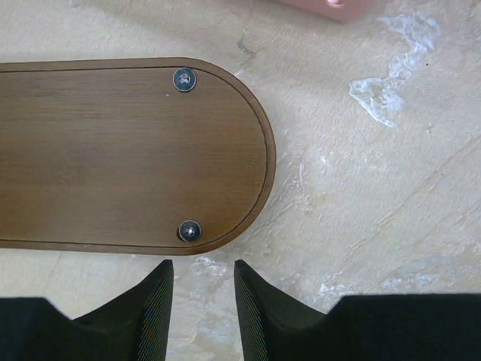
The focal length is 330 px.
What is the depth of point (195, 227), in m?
0.18
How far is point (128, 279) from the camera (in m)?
0.20
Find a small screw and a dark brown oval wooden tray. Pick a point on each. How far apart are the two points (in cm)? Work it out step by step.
Small screw: at (183, 79), depth ~ 16.9 cm
Dark brown oval wooden tray: at (51, 156), depth ~ 18.3 cm
Offset across the image ~ 8.5 cm
Depth offset = 18.3 - 16.9 = 1.4 cm
Distance = sqrt(offset across the image**2 + depth offset**2) = sqrt(8.5**2 + 1.4**2) = 8.6 cm
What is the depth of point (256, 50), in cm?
18.1
